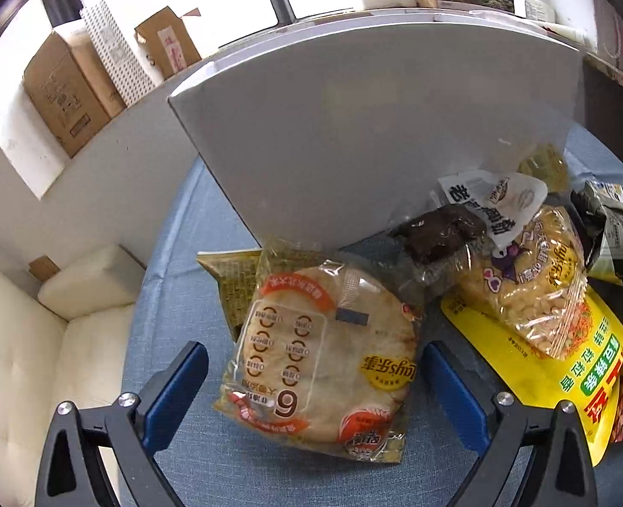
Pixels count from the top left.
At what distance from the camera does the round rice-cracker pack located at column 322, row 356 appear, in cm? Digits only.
9

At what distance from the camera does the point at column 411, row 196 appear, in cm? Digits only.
14

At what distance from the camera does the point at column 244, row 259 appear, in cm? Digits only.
13

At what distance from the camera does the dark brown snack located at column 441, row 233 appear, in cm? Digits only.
12

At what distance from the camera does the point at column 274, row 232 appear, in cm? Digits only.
14

